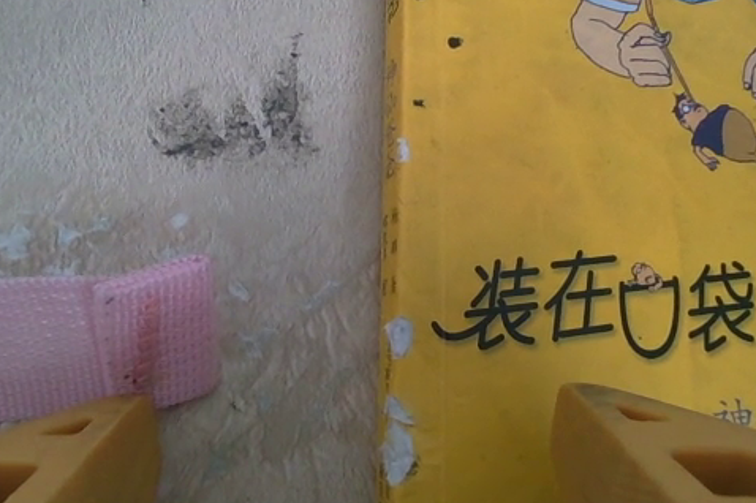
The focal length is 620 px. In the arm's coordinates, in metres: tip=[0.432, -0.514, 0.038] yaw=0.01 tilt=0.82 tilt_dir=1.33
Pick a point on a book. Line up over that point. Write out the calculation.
Book: at (603, 132)
Going straight down, the gripper lands at: (331, 414)
Offset right in the image ≈ 0.050 m
Offset up in the image ≈ 0.052 m
Image right, in the arm's axes = (cos(yaw), sin(yaw)) = (cos(0.01), sin(0.01)) = (1.000, 0.010)
Image up, in the arm's axes = (-sin(yaw), cos(yaw)) = (-0.010, 1.000)
Move = offset right × image right + offset up × image up = 0.050 × (1.000, 0.010) + 0.052 × (-0.010, 1.000) = (0.049, 0.052) m
Target = tip + move = (0.432, -0.514) + (0.049, 0.052) = (0.481, -0.462) m
Distance to move = √(0.049² + 0.052²) = 0.071 m
Lined up already (within 0.02 m)? 0.071 ≥ 0.02, so no
